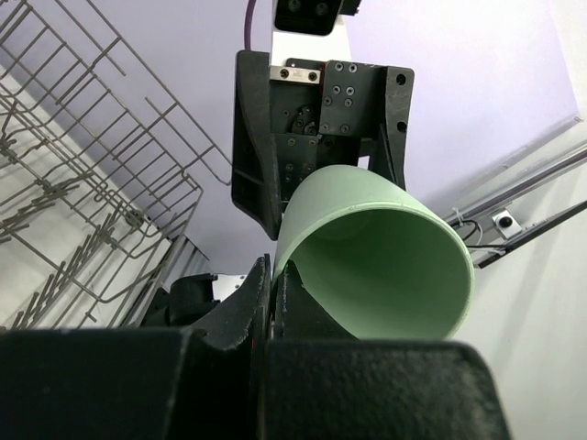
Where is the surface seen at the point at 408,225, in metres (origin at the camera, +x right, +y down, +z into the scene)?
(0.057, 0.001, 0.174)

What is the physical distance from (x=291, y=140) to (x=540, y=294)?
1005 millimetres

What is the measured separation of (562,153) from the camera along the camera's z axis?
2.370 feet

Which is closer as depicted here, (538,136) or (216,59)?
(216,59)

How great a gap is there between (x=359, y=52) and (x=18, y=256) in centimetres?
62.6

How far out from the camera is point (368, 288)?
189mm

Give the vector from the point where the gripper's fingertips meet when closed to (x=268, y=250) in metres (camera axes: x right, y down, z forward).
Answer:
(-0.051, 0.050, 0.713)

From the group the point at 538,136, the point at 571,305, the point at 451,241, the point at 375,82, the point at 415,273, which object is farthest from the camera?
the point at 571,305

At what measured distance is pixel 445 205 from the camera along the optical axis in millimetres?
787

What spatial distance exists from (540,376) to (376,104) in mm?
1235

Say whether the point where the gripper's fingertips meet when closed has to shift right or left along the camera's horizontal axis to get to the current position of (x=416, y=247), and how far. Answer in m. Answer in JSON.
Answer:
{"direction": "right", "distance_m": 0.064}

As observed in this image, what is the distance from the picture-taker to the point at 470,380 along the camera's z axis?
31 mm

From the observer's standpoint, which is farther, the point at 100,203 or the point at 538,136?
the point at 538,136

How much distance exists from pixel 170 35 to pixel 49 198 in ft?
1.168

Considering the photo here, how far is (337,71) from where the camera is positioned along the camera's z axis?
0.797 ft

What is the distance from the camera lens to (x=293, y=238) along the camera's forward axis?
0.124 meters

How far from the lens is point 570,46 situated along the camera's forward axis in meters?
0.666

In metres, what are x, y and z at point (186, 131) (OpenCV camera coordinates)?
(-0.214, -0.184, 0.725)

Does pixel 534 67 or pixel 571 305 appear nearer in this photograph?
pixel 534 67

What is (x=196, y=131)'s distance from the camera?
0.724m

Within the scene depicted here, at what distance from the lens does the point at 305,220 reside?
128 mm

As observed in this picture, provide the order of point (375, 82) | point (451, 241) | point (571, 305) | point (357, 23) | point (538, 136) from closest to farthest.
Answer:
point (451, 241) < point (375, 82) < point (357, 23) < point (538, 136) < point (571, 305)

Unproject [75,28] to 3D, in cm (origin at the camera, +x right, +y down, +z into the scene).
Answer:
(-39.5, -35.3, 64.7)

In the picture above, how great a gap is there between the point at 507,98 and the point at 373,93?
1.911 feet

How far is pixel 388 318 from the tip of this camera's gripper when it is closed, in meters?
0.061

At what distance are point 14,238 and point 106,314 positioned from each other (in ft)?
0.541

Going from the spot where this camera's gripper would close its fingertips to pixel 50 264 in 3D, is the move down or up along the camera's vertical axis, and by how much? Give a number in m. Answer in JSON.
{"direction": "down", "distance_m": 0.040}
